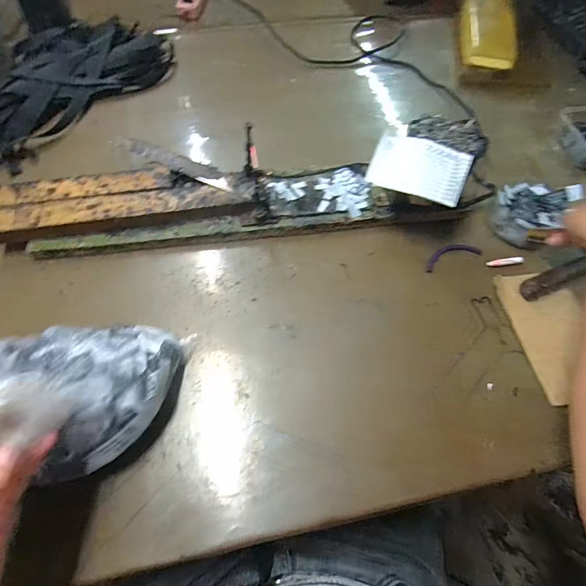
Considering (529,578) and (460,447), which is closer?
(460,447)

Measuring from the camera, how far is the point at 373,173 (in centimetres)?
41.8

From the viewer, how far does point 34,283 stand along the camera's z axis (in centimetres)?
43.1

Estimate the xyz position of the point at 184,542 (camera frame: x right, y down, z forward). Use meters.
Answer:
(-0.095, 0.219, 0.312)

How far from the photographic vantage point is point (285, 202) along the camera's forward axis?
0.482 m

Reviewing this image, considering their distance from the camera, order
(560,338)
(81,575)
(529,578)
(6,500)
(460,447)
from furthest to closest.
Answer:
(529,578), (560,338), (460,447), (81,575), (6,500)

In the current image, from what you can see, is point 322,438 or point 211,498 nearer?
point 211,498

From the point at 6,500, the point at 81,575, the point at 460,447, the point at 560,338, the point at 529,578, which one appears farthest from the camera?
the point at 529,578

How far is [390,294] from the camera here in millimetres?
448

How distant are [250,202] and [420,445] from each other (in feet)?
1.116

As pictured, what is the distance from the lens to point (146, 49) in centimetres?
65.4

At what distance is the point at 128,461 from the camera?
0.340 metres

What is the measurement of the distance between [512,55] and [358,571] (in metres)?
0.875

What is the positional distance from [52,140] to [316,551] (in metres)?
0.680

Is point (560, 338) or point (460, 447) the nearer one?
point (460, 447)

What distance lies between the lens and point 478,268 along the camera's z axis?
46.2cm

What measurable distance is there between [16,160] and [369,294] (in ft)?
1.789

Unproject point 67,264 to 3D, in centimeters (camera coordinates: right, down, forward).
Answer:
(-27.8, -3.5, 43.9)

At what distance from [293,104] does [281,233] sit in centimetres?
30.8

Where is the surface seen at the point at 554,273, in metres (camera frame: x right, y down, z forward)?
(0.320, -0.024, 0.435)

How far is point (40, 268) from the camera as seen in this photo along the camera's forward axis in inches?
17.11

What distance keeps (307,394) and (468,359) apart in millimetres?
187

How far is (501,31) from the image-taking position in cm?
69.5
